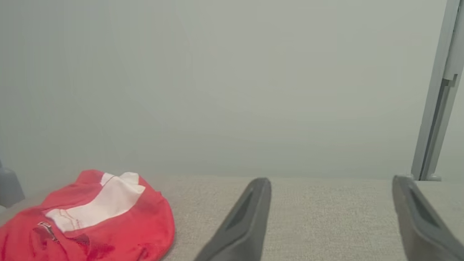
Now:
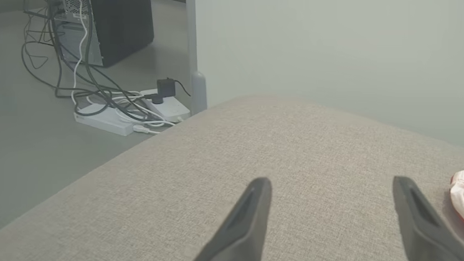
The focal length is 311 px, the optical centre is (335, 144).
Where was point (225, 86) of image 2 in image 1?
[42, 176]
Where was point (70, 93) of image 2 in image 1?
out of view
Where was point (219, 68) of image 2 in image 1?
[29, 157]
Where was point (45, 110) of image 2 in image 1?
out of view
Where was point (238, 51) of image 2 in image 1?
[48, 132]
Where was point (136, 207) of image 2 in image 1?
out of view
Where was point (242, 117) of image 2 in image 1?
hidden
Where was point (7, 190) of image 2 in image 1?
out of view
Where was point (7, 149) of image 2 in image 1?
out of view
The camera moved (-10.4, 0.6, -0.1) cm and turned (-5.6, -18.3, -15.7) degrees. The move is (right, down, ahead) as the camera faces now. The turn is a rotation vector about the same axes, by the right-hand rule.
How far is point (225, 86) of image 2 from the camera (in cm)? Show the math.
Match in image 1: (42, 176)
Lens distortion: too large to triangulate
Depth by eye ≈ 86.5 cm
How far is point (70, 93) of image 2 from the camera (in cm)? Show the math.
Match in image 1: out of view, so can't triangulate
Depth by eye ≈ 115.0 cm
